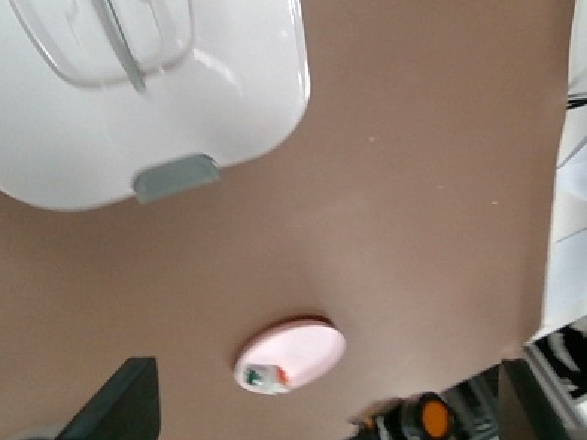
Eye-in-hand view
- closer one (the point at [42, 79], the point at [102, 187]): the point at [42, 79]
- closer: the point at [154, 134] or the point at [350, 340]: the point at [154, 134]
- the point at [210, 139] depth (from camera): 438 millimetres
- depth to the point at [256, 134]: 448 millimetres
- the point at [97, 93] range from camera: 385 millimetres
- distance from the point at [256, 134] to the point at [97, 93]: 118 millimetres
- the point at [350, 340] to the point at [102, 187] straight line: 665 millimetres
